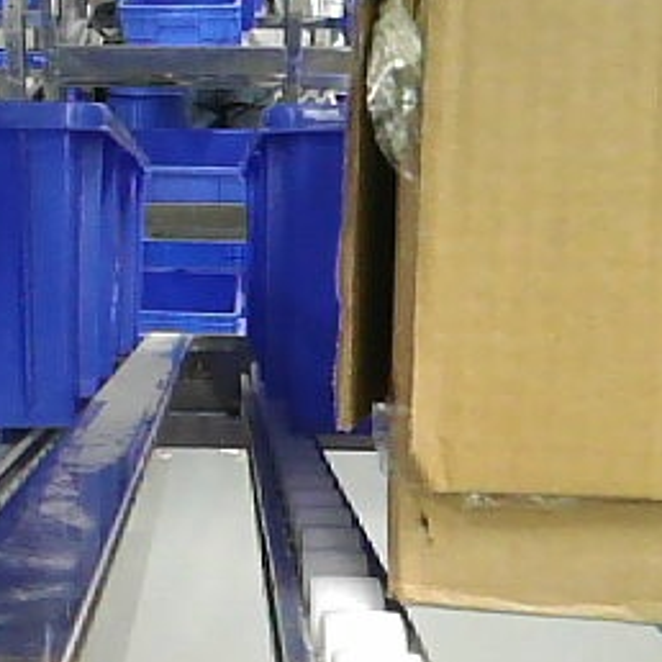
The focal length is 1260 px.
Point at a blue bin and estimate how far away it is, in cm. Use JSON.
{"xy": [34, 178], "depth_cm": 65.4}
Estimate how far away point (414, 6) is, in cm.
32.8
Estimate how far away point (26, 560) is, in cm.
34.1
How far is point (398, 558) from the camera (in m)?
0.34
